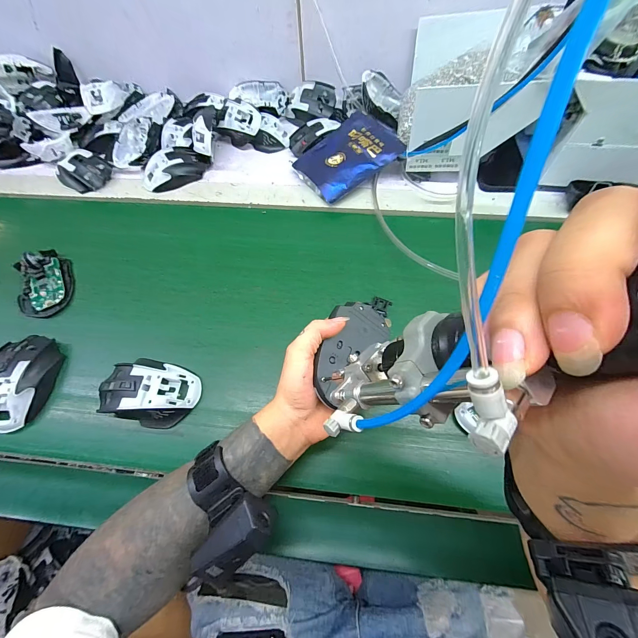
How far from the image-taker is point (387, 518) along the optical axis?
31.5 cm

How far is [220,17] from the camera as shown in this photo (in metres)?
0.53

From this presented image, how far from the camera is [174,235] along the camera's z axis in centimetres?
51.9

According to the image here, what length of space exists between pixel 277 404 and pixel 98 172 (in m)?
0.56

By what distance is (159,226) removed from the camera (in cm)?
52.8

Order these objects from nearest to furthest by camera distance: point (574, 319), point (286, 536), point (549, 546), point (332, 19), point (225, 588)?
point (574, 319) < point (549, 546) < point (286, 536) < point (225, 588) < point (332, 19)

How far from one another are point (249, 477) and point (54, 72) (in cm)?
86.4

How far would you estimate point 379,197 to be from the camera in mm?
500

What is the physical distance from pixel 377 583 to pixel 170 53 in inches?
38.32

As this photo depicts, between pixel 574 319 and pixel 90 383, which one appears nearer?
pixel 574 319

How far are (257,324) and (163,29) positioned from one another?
0.60m

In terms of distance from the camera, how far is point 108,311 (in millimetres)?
437

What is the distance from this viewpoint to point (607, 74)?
0.35m

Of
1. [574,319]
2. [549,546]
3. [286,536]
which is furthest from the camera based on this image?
[286,536]

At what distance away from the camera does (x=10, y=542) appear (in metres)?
0.61

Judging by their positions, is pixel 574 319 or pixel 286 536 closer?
pixel 574 319

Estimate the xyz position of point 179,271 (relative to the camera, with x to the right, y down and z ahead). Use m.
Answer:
(-0.218, -0.075, 0.471)

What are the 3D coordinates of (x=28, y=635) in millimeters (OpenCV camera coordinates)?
(-198, 216, 206)

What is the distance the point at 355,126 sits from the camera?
522 millimetres

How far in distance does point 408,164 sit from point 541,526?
1.601ft

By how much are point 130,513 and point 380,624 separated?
32.0 cm

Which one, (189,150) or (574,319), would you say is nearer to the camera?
(574,319)

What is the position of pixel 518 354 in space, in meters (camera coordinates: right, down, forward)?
(0.058, 0.010, 0.088)
